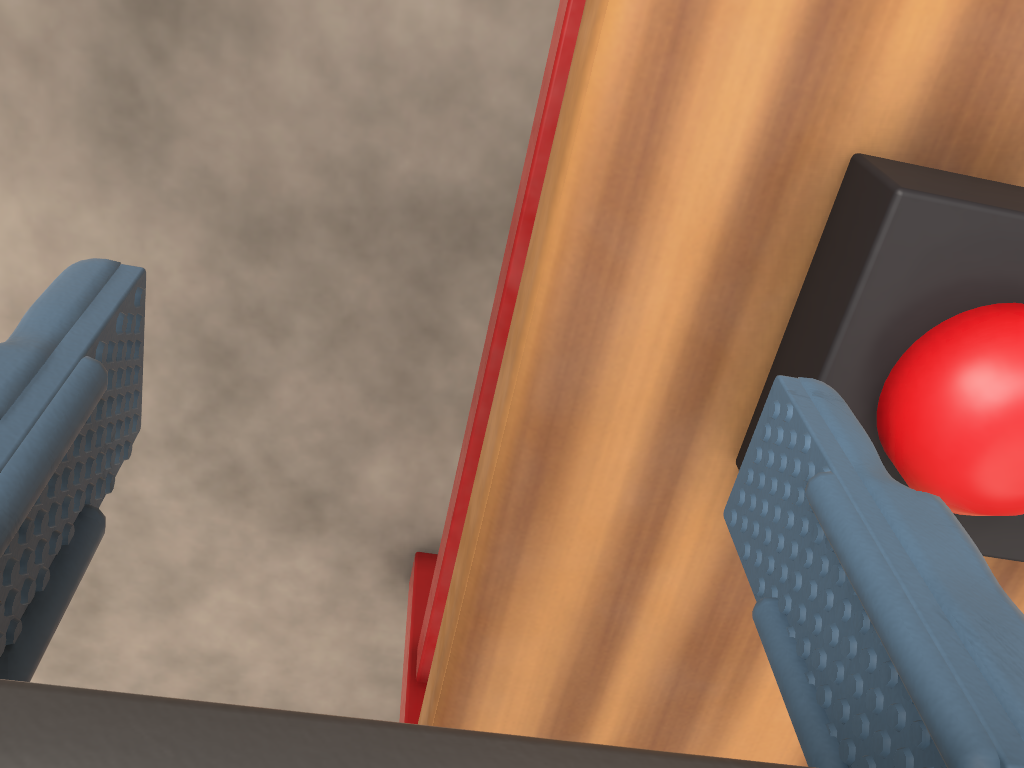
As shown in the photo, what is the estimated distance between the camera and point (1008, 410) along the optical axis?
0.26m

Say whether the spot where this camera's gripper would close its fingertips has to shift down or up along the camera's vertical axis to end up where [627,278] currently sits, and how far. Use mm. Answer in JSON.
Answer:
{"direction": "up", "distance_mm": 35}

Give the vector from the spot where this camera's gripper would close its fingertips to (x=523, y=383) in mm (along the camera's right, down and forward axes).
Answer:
(12, -3, 168)

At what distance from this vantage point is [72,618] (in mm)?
1387

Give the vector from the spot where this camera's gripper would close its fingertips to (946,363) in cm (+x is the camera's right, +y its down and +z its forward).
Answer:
(12.4, -0.8, 10.8)

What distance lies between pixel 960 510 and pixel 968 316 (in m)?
0.06

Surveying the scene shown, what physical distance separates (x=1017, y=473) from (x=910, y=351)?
4.2 centimetres

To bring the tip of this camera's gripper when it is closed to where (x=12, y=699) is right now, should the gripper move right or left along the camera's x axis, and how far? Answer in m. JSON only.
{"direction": "left", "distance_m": 0.023}

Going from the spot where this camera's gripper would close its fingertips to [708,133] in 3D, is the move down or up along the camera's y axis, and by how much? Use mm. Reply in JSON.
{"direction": "up", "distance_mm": 74}

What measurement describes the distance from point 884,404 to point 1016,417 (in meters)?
0.04

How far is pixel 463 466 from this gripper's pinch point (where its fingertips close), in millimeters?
859

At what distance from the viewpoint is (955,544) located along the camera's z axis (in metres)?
0.12

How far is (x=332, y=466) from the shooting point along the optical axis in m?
1.28

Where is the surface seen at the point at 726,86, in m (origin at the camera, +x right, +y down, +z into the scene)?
(0.060, -0.083, 0.273)

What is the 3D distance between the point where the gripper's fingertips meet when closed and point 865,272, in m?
0.16

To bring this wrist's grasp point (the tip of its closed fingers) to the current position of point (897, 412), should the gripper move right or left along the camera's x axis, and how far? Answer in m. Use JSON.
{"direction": "right", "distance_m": 0.115}

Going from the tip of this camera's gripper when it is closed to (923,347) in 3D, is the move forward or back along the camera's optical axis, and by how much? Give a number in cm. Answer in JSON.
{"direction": "forward", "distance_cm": 11.8}

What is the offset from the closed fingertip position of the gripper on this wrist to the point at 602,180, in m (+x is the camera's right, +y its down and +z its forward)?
(0.034, -0.062, 0.132)

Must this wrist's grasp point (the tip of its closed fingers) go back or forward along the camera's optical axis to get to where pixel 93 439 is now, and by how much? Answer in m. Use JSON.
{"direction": "back", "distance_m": 0.030}

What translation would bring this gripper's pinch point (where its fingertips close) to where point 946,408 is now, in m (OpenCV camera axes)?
(0.123, 0.004, 0.107)
